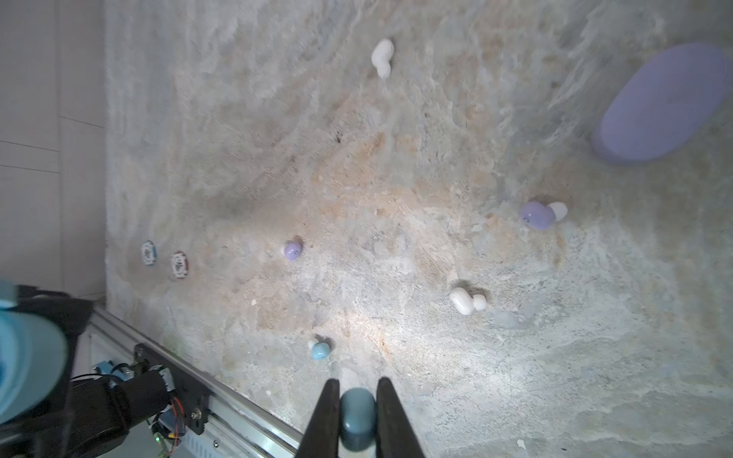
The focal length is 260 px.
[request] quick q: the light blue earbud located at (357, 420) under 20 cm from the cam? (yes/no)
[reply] yes
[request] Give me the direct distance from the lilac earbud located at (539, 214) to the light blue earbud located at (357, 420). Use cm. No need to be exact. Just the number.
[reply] 18
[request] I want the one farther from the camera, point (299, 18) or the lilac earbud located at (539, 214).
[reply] point (299, 18)
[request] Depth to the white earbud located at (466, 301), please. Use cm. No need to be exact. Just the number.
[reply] 21
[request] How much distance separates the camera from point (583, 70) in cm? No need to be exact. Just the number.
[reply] 18
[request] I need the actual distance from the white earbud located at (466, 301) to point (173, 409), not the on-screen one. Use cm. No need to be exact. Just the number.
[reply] 47
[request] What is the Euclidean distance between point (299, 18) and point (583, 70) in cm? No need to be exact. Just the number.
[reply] 26
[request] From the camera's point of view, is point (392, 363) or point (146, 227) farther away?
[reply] point (146, 227)
